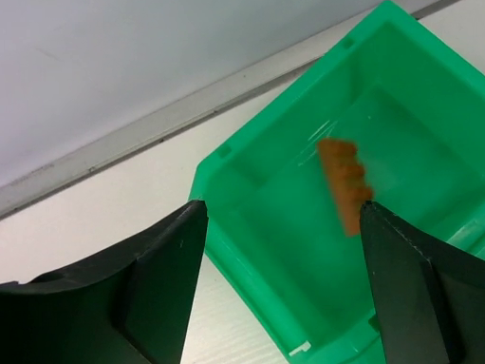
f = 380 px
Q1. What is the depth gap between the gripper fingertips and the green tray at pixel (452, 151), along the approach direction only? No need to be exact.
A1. The forward offset of the green tray at pixel (452, 151) from the gripper's fingertips along the gripper's axis is 3 inches.

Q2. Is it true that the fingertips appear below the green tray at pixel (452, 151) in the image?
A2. Yes.

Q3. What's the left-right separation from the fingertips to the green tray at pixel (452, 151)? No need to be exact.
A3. The lateral move that lines the hand up with the green tray at pixel (452, 151) is 5 inches right.

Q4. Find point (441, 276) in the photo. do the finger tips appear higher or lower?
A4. In the photo, the finger tips appear higher than point (441, 276).

